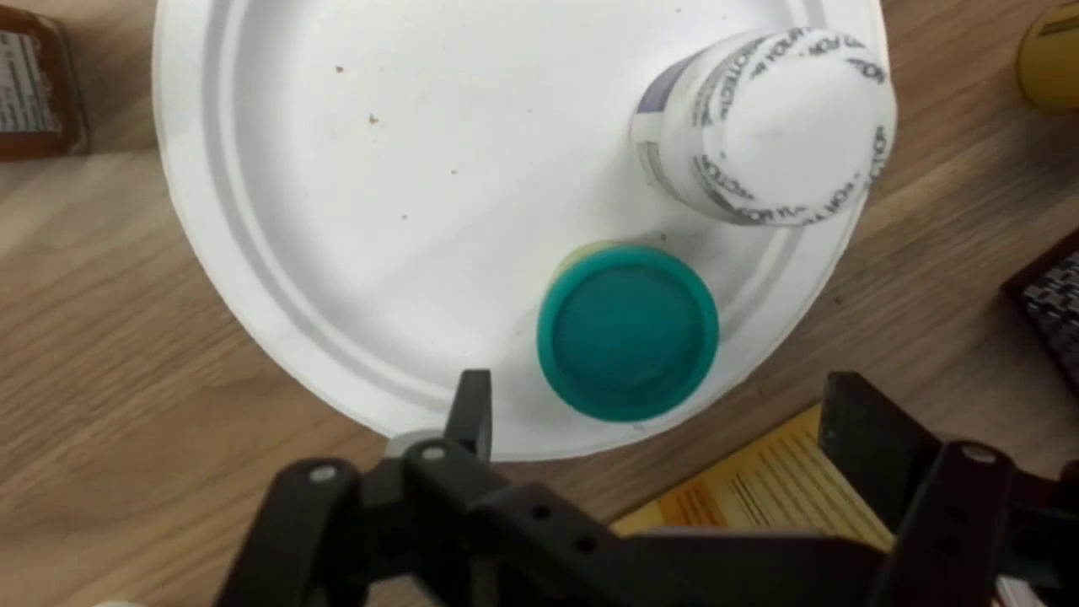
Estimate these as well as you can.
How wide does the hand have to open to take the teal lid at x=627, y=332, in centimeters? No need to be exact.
~5 centimeters
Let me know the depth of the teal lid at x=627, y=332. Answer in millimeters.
~172 millimeters
